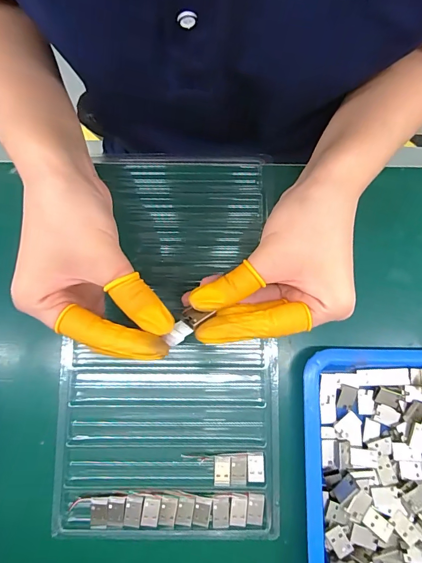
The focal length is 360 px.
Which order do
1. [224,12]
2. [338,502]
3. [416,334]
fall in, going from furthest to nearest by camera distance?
[416,334]
[338,502]
[224,12]

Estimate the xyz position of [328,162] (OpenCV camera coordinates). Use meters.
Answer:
(0.069, -0.070, 0.213)

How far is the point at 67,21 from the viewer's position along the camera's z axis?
9.01 inches

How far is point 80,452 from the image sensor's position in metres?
0.270

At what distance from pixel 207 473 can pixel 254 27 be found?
0.955 ft

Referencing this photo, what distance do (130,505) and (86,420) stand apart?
2.70 inches

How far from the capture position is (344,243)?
211 millimetres

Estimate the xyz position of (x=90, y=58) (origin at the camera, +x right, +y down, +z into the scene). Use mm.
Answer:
(-84, -155, 252)

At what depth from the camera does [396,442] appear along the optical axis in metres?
0.263

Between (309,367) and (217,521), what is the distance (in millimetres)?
129

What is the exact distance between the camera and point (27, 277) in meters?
0.197

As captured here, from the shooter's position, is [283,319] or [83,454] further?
[83,454]

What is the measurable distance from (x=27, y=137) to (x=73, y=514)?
256 millimetres

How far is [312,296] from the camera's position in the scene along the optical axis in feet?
0.671

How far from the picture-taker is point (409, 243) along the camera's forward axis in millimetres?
300

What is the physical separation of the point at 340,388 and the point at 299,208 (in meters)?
0.145

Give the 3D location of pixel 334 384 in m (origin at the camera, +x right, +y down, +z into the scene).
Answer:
(0.093, 0.078, 0.273)

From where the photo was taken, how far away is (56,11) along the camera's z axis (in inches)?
8.89

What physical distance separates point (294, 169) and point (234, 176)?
1.96 inches

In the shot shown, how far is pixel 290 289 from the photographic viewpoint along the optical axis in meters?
0.223

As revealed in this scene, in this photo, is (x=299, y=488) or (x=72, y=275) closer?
(x=72, y=275)

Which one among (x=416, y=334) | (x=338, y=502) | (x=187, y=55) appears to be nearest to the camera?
(x=187, y=55)
